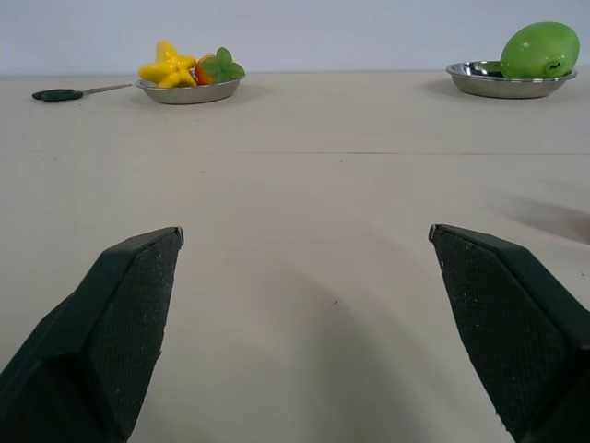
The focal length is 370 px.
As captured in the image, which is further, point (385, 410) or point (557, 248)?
point (557, 248)

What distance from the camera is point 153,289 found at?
83 mm

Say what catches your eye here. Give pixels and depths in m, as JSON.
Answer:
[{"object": "green fruit", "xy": [540, 51], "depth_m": 0.439}]

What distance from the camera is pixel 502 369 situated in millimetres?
71

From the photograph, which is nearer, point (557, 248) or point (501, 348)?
point (501, 348)

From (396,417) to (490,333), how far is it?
1.96 inches

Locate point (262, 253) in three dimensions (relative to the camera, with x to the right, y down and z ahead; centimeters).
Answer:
(-1.4, 1.6, 18.2)

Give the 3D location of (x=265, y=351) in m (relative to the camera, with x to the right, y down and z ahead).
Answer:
(-0.009, 0.047, 0.131)

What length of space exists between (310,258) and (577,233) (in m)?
0.148

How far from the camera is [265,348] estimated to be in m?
0.132

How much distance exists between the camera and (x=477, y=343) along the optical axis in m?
0.079

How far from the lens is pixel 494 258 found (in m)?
0.074

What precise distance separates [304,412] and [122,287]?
0.241ft

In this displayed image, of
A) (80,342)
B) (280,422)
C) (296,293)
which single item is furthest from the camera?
(296,293)

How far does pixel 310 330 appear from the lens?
5.48 inches

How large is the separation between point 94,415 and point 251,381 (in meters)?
0.065

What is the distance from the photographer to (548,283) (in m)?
0.066

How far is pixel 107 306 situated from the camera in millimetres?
62
